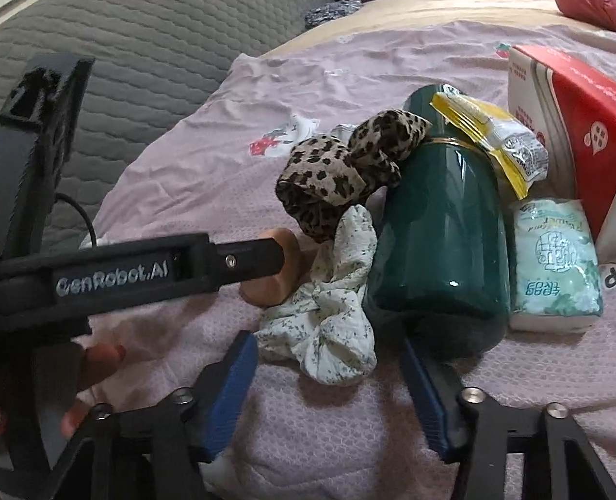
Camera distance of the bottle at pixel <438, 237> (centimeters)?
Roughly 11.3 centimeters.
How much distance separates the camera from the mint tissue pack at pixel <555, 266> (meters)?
I'd estimate 0.109 meters.
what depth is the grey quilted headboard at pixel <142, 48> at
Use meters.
Somewhere near 0.513 meters.
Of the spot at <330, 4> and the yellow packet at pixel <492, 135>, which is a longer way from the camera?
The more distant is the spot at <330, 4>.
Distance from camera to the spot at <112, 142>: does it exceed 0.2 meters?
Yep
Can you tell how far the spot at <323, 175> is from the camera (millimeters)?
Around 132 millimeters.
